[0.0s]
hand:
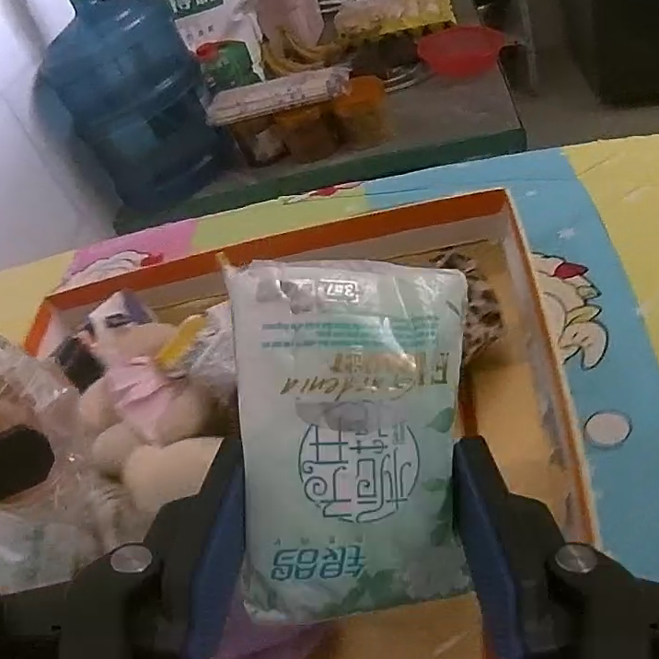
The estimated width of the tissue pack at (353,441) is four centimetres.
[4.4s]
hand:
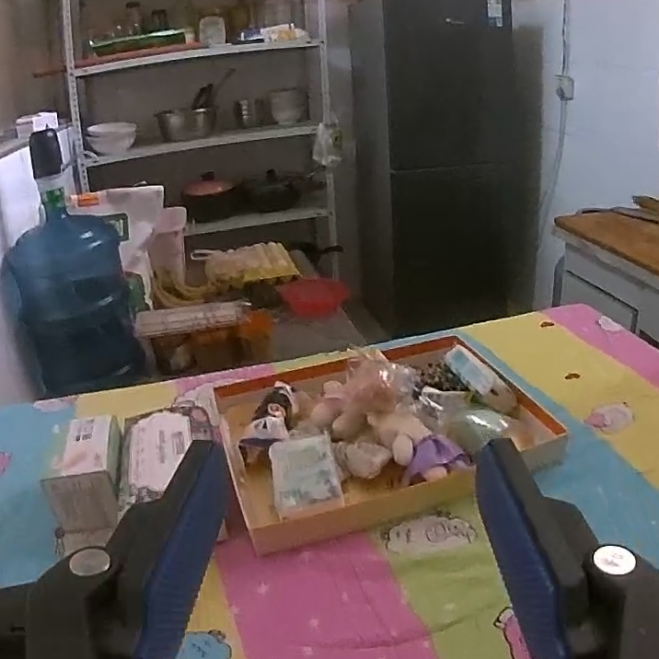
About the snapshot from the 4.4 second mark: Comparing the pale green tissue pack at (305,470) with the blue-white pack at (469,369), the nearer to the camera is the pale green tissue pack.
